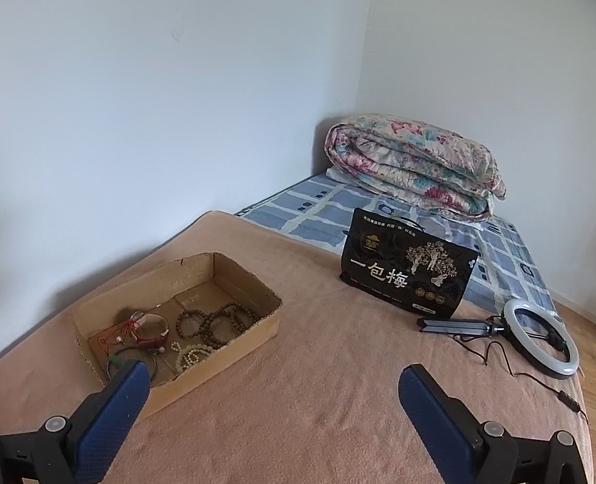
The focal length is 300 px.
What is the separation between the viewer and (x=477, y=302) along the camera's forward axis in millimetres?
619

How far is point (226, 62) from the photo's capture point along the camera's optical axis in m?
0.58

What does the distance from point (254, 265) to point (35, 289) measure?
16.13 inches

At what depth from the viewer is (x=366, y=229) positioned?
53.3 cm

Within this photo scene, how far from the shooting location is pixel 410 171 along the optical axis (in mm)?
1117

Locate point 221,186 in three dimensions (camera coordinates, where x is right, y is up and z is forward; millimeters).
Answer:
(-191, 143, 736)

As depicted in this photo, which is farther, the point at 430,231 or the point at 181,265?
the point at 430,231

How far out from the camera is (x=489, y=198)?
3.276ft

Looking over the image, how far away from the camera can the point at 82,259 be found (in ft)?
1.37

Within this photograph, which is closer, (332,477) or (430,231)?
(332,477)

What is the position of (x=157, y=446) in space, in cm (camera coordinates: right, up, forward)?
(-15.0, -22.1, 24.6)

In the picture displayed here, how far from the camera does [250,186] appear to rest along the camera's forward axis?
34.18 inches

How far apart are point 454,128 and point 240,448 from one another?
5.357 feet

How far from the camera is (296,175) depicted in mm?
1147

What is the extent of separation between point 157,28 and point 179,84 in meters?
0.13

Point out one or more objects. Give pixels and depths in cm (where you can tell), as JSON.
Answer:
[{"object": "green charm", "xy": [117, 359]}, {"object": "shallow cardboard box", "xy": [250, 326]}, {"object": "black snack bag", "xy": [409, 272], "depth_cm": 51.3}, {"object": "folded floral quilt", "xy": [416, 164], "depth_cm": 108.8}]

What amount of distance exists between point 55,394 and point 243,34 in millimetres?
788

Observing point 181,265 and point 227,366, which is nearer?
point 227,366
